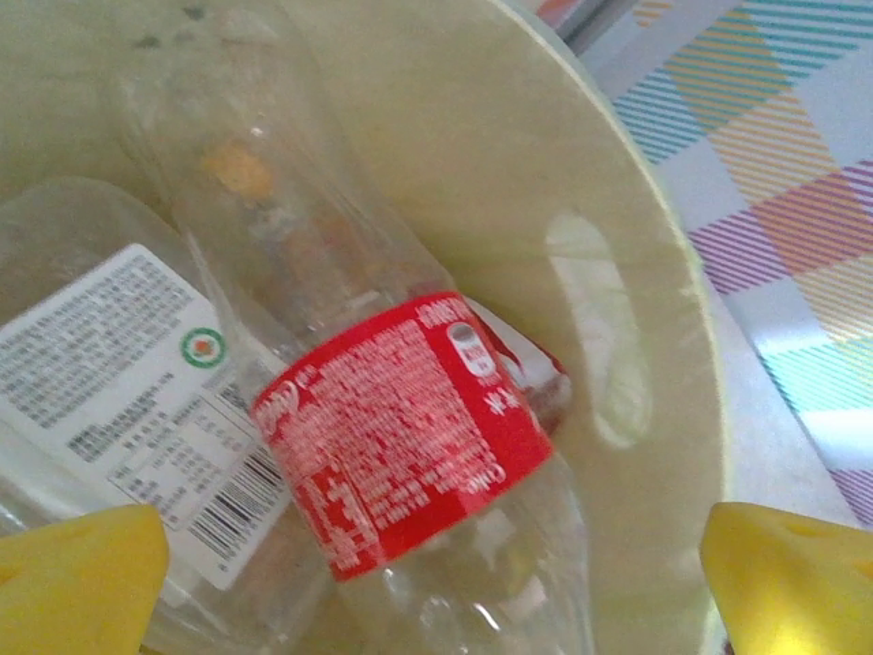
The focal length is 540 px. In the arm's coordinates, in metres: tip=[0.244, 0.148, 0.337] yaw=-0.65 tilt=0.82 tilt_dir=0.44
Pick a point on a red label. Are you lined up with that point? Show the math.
Red label: pixel (396, 437)
Spot straight below the gripper: (397, 523)
Error right in the image ≈ -0.001 m
Error up in the image ≈ 0.017 m
Image right, in the arm's axes = (cos(yaw), sin(yaw)) = (cos(-0.65), sin(-0.65)) = (0.796, -0.605)
Image up, in the arm's axes = (-sin(yaw), cos(yaw)) = (0.605, 0.796)
Move = error right × image right + error up × image up = -0.001 × (0.796, -0.605) + 0.017 × (0.605, 0.796) = (0.009, 0.014) m
New position = tip + move = (0.244, 0.148) + (0.009, 0.014) = (0.253, 0.162) m
Length of the move = √(0.009² + 0.014²) = 0.017 m
Lined up (within 0.02 m)? 0.017 < 0.02, so yes
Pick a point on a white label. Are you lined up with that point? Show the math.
White label: pixel (111, 367)
Spot straight below the gripper: (397, 523)
Error right in the image ≈ -0.059 m
Error up in the image ≈ 0.037 m
Image right, in the arm's axes = (cos(yaw), sin(yaw)) = (cos(-0.65), sin(-0.65)) = (0.796, -0.605)
Image up, in the arm's axes = (-sin(yaw), cos(yaw)) = (0.605, 0.796)
Move = error right × image right + error up × image up = -0.059 × (0.796, -0.605) + 0.037 × (0.605, 0.796) = (-0.025, 0.065) m
New position = tip + move = (0.244, 0.148) + (-0.025, 0.065) = (0.219, 0.213) m
Length of the move = √((-0.025)² + 0.065²) = 0.070 m
Lined up (within 0.02 m)? 0.070 ≥ 0.02, so no
